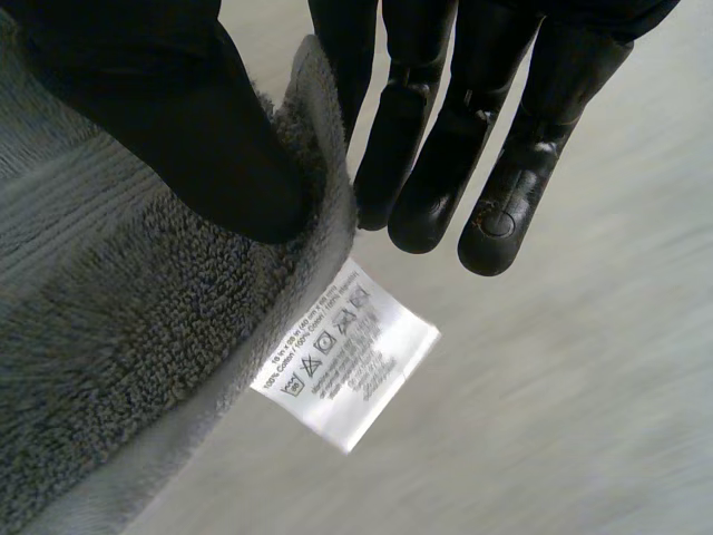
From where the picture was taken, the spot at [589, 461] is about 53.9 centimeters away.
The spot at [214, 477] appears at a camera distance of 50.5 centimeters.
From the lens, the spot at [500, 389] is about 54.2 centimeters away.
